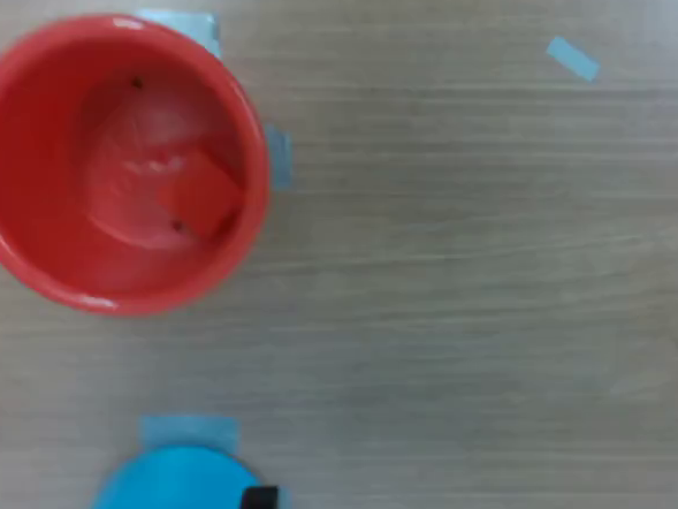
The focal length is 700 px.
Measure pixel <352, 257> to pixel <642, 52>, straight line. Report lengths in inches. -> 5.7 inches
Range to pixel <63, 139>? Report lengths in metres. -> 0.274 metres
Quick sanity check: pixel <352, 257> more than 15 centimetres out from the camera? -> yep
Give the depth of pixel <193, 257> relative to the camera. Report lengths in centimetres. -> 27.0 centimetres
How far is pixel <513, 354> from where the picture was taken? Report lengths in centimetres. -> 32.0 centimetres
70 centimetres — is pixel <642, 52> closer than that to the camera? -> yep
